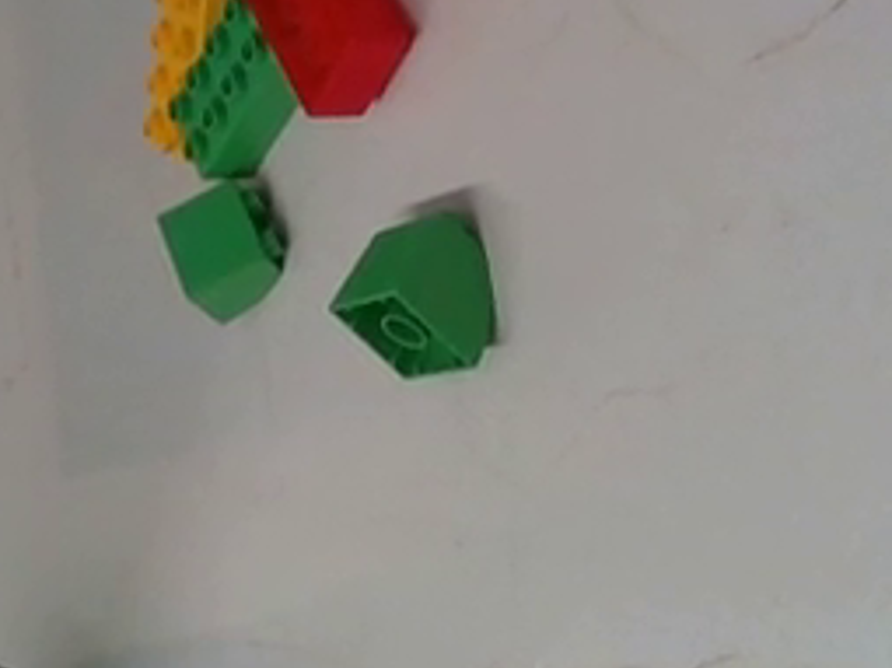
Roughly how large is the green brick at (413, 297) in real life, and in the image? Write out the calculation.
Actual size ≈ 4.3 cm
Edge pixels: (333, 311), (492, 284)
Apparent size = √((492 − 333)² + (311 − 284)²) = 161 px
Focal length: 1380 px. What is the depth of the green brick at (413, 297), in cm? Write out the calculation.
Depth = focal length × actual size ÷ apparent size = 1380 × 4.3 ÷ 161 = 36.9 cm
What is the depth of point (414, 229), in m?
0.368
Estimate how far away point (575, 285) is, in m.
0.339
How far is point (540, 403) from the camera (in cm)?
35.3
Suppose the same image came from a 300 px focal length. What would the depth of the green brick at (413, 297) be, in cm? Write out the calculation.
Depth = focal length × actual size ÷ apparent size = 300 × 4.3 ÷ 161 = 8.0 cm
